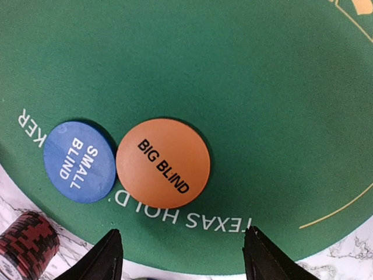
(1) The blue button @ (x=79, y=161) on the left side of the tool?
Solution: yes
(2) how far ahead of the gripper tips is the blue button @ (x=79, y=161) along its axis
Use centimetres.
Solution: approx. 2.4 cm
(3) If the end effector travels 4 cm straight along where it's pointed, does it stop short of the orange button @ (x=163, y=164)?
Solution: no
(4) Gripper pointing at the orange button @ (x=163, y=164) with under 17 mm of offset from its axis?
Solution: no
